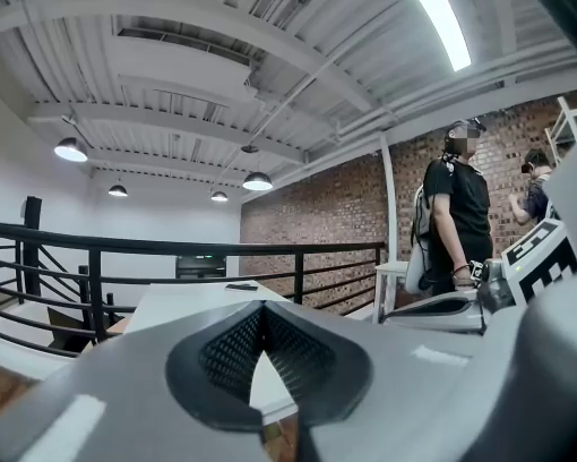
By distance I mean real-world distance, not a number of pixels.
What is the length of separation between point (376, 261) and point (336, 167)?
71.24 inches

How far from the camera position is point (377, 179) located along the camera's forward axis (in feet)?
8.062

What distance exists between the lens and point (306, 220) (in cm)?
371.0

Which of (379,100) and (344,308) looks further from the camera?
(344,308)

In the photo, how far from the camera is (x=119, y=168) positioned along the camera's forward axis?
3.437 m

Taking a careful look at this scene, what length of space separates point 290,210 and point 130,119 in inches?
146.83

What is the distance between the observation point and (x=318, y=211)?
11.250 ft

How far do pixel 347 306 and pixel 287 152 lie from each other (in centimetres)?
317.8

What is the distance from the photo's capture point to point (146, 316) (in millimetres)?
397

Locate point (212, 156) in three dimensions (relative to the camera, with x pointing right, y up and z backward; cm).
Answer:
(-193.2, 191.1, -384.1)

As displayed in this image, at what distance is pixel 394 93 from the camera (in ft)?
6.094

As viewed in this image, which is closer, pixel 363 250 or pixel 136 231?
pixel 363 250

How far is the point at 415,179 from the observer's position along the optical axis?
2020 millimetres

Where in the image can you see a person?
[457, 210]

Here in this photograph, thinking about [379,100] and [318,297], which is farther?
[318,297]

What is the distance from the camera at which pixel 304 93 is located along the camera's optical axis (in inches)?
76.74

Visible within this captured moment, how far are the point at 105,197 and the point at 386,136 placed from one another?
7.126 meters

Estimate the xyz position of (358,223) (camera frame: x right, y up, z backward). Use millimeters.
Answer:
(1129, 108, -2727)
